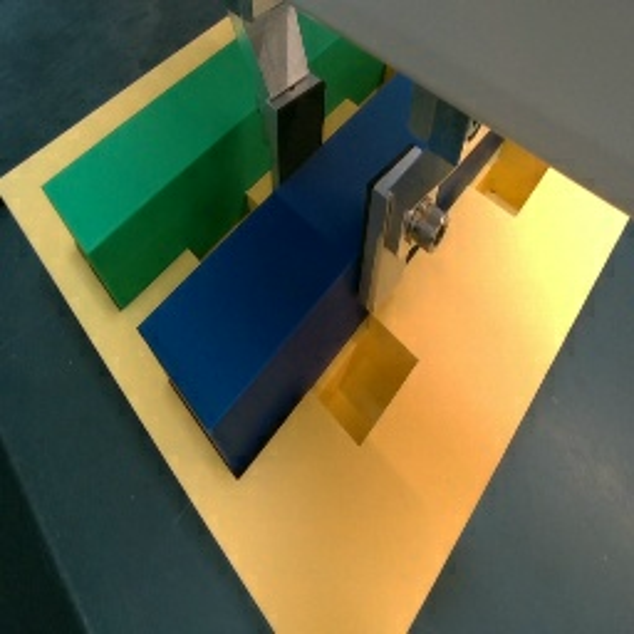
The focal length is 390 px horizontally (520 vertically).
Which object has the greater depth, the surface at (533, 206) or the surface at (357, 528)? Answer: the surface at (533, 206)
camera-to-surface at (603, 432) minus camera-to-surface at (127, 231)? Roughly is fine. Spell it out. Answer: four centimetres
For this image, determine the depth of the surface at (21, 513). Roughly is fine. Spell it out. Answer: seventeen centimetres
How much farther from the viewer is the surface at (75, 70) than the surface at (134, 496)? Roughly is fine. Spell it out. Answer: nine centimetres
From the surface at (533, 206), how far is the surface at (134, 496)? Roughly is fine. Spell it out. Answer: twenty centimetres
